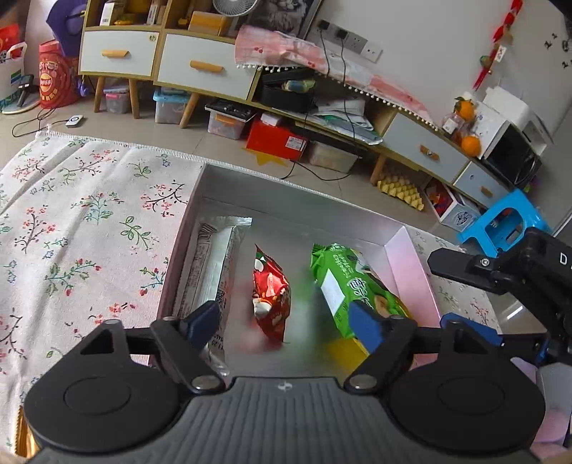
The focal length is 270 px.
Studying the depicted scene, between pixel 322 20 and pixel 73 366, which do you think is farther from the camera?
pixel 322 20

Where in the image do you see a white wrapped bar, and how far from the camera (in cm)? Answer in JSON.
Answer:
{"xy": [214, 268], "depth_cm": 18.8}

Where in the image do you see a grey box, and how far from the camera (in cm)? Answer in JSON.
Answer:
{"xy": [286, 211], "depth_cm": 29.3}

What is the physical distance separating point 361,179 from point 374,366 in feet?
3.95

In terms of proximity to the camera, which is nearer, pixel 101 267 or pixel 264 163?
pixel 101 267

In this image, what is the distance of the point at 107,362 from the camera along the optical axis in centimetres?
5.8

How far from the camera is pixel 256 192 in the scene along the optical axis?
0.27 m

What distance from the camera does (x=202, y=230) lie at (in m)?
0.22

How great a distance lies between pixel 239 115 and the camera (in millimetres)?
916

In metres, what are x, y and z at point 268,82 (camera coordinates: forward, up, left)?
(0.812, 0.561, 0.053)

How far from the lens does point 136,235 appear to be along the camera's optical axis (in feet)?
0.71

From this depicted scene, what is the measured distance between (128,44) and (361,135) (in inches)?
38.20

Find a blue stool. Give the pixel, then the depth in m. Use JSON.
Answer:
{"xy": [507, 221], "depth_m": 1.159}

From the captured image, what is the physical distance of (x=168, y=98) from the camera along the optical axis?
86.7 cm

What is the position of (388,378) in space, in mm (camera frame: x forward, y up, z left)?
(61, -37, -28)

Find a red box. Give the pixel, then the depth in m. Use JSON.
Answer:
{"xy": [277, 139], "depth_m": 0.985}

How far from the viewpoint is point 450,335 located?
77mm

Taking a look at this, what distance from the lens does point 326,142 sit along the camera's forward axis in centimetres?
100.1

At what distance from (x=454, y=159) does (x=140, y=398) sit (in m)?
1.32

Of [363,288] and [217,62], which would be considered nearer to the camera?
[363,288]

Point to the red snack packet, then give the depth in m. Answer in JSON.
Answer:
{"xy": [270, 289], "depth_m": 0.184}

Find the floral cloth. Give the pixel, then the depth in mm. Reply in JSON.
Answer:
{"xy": [82, 221], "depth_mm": 198}

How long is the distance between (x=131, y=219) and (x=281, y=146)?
0.87m
